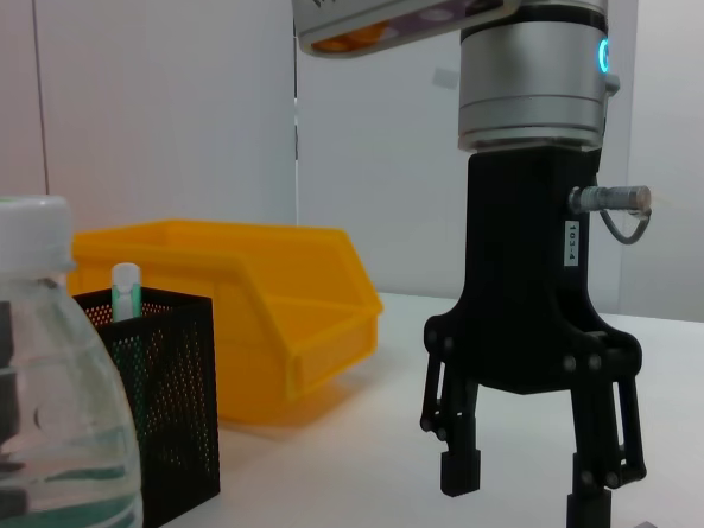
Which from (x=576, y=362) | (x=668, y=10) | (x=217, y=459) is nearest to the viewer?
(x=576, y=362)

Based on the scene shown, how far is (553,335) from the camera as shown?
26.1 cm

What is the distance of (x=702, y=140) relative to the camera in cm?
212.9

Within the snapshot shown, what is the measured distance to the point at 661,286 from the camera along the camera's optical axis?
2.240 m

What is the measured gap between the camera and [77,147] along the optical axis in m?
0.601

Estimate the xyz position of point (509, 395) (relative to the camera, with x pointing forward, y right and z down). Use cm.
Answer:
(54.8, 11.9, 9.9)

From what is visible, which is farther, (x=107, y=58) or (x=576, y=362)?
(x=107, y=58)

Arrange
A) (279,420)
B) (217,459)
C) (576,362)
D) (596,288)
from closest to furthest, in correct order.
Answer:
1. (576,362)
2. (217,459)
3. (279,420)
4. (596,288)

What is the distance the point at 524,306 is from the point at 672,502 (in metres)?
0.198

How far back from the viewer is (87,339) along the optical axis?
0.195 m

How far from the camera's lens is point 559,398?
545mm

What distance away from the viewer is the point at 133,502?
202 millimetres

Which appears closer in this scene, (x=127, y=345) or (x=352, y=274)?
(x=127, y=345)

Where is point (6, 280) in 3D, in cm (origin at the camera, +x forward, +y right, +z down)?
(17.8, -8.5, 0.4)

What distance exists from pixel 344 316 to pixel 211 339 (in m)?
0.196

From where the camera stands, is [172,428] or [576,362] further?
[172,428]

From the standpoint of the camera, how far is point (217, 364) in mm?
484

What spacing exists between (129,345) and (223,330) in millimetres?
138

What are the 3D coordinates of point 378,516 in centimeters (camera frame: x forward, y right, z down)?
(37.5, 1.3, 13.1)

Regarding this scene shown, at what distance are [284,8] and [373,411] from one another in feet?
1.809

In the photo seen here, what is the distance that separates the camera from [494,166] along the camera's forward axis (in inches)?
10.53

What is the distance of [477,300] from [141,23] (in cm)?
50.6

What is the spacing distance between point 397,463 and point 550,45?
0.897 feet
